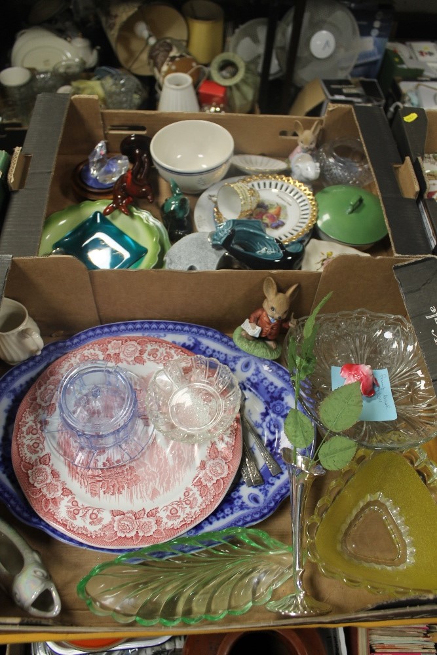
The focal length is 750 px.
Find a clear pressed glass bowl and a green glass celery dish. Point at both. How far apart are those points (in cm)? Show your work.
Clear pressed glass bowl: pixel (193, 399), depth ≈ 93.2 cm
Green glass celery dish: pixel (189, 579), depth ≈ 79.1 cm
Difference in the image plane ≈ 17.7 cm
Depth difference = 93.2 - 79.1 = 14.1 cm
Distance = √(difference in the image plane² + depth difference²) = √(17.7² + 14.1²) = 22.6 cm
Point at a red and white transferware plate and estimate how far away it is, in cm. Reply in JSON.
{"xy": [132, 484], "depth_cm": 87.7}
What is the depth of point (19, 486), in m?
0.866
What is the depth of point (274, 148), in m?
1.195
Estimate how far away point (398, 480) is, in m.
0.871
